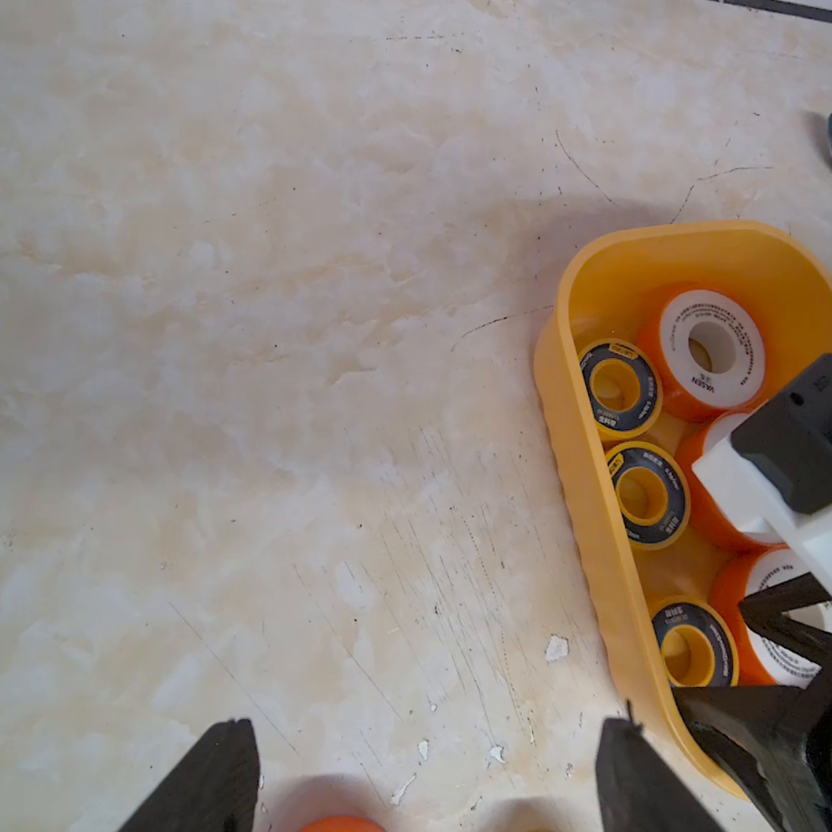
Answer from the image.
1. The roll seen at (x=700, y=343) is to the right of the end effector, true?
Yes.
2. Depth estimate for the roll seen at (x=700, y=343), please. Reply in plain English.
I'd estimate 13.0 inches.
